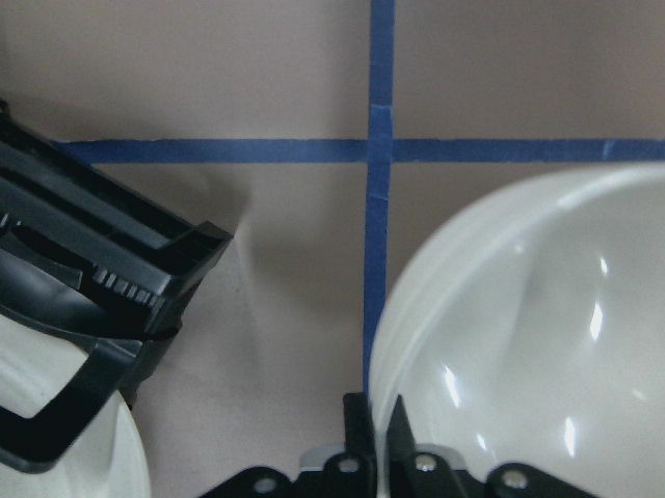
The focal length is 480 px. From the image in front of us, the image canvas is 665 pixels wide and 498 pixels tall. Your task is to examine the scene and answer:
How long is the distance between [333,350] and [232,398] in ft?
0.169

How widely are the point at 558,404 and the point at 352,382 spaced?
8.8cm

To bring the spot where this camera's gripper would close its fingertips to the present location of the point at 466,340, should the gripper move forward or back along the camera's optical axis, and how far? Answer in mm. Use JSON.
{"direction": "forward", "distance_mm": 39}

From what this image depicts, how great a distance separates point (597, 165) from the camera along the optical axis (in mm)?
209

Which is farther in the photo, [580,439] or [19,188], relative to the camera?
[580,439]

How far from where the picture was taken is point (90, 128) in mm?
198

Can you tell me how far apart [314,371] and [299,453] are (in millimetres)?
42

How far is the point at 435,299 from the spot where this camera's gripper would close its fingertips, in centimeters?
5.5

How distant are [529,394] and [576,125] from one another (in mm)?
117

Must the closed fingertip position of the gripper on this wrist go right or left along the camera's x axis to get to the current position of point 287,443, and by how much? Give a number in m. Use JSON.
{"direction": "left", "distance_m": 0.035}

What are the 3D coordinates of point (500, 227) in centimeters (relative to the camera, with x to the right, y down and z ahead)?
(6.6, -0.9, 19.4)

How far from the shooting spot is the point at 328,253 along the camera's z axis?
0.211 metres

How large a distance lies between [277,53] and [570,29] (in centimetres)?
12.2

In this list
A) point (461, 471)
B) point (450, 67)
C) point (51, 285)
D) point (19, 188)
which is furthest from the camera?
point (450, 67)

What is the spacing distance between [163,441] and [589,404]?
0.190m

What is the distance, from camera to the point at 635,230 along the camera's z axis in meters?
0.178

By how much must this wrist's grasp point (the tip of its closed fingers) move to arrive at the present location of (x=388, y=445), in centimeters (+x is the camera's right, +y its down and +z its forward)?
(0.1, -0.7, -3.5)

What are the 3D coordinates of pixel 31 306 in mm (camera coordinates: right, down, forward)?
(-112, 21, 178)

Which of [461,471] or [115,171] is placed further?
[115,171]

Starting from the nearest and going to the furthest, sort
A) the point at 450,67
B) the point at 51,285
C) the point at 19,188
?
the point at 19,188 < the point at 51,285 < the point at 450,67

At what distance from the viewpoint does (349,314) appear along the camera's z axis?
216mm

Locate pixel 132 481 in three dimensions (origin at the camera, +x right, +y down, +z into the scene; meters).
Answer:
(-0.087, 0.100, 0.207)

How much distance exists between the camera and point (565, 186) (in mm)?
182

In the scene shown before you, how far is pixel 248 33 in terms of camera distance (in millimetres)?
195

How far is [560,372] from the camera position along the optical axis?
203 millimetres

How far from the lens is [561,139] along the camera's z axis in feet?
0.678

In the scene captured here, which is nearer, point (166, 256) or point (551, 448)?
point (166, 256)
